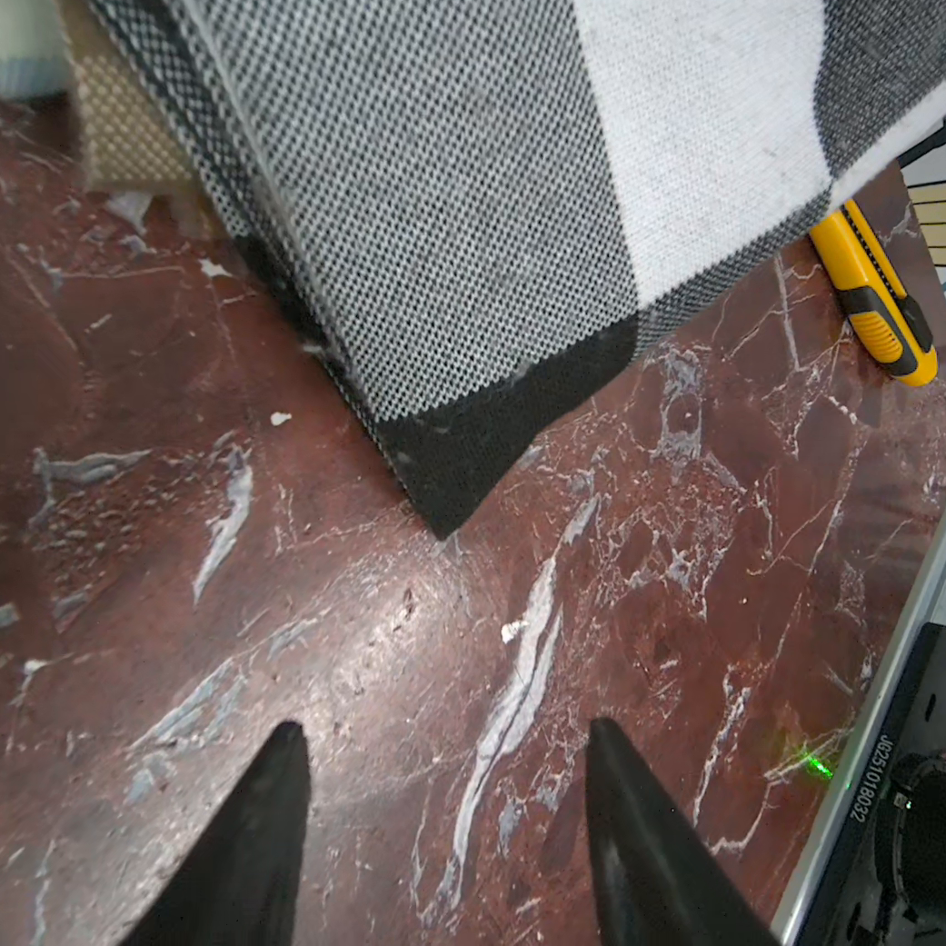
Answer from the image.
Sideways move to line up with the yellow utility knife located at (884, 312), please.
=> right 22.4 cm
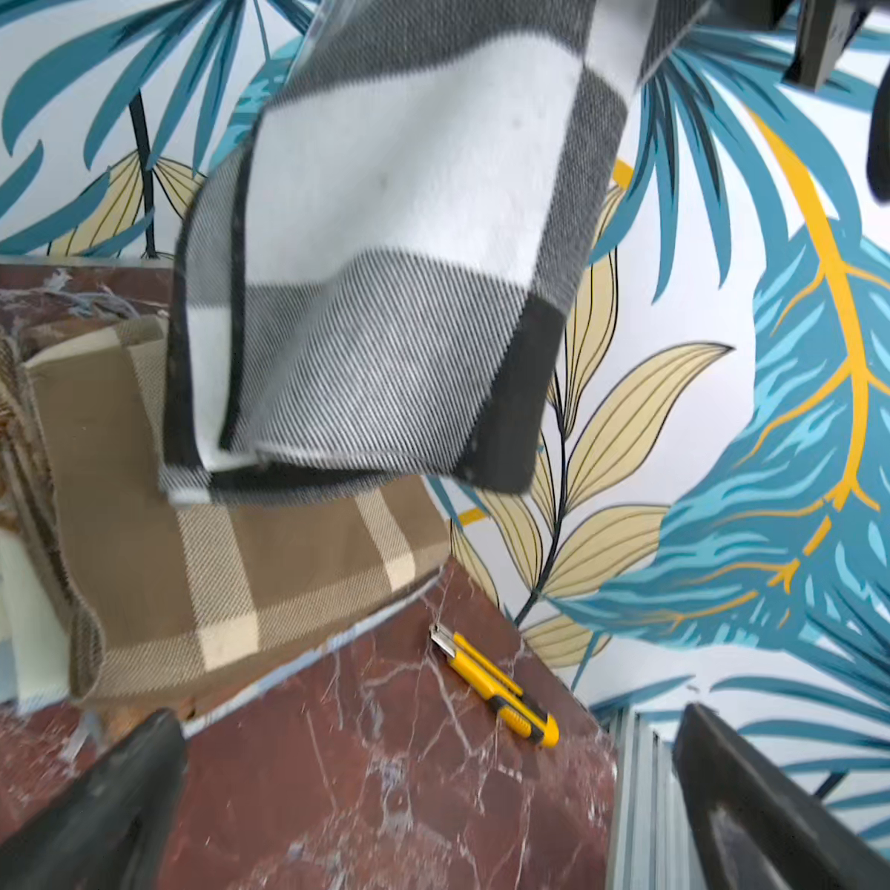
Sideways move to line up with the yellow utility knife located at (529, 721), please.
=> right 9.6 cm
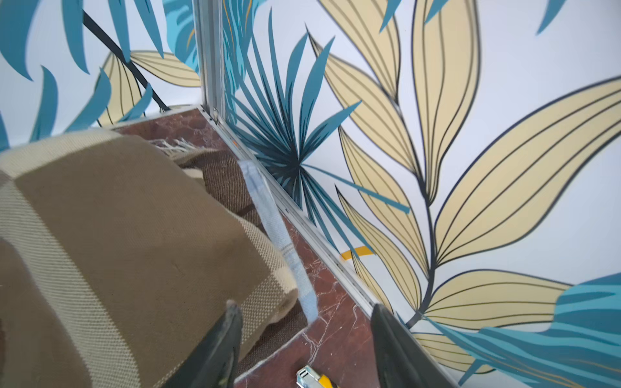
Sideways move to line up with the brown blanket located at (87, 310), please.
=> left 16.9 cm
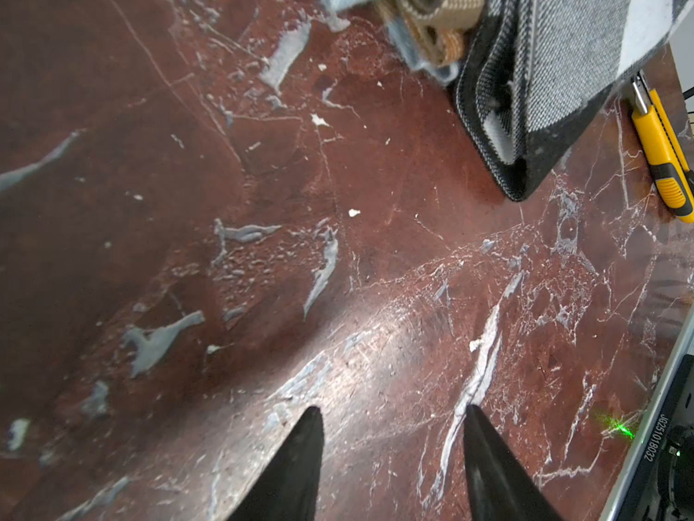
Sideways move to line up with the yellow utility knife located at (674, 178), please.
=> right 25.3 cm
